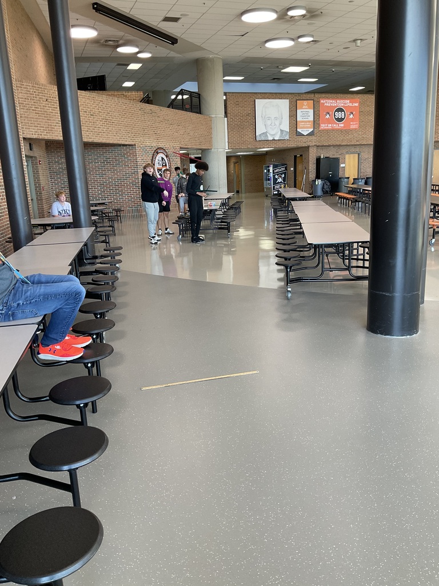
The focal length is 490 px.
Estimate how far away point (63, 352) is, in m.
3.082
